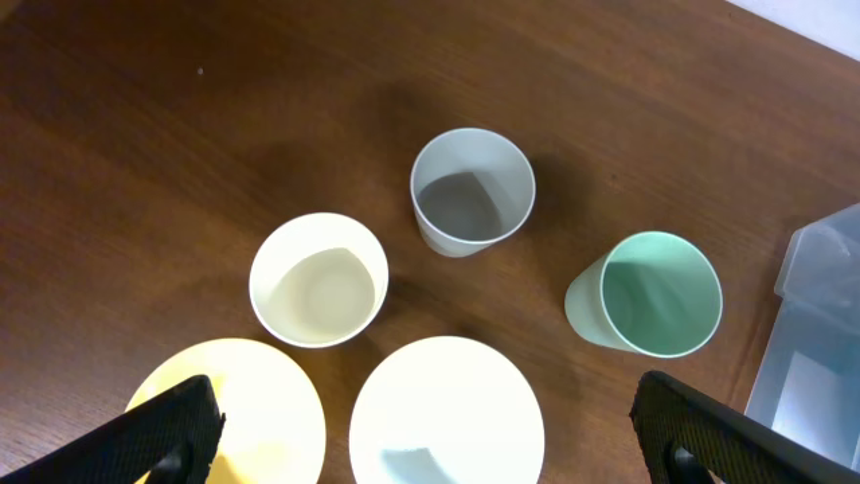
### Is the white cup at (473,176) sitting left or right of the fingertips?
Right.

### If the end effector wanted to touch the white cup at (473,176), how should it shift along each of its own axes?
Right 1.3 inches; down 1.1 inches; forward 9.7 inches.

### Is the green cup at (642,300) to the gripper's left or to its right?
Right.

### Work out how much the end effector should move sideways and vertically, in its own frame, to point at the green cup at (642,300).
Right 6.3 inches; down 4.4 inches.

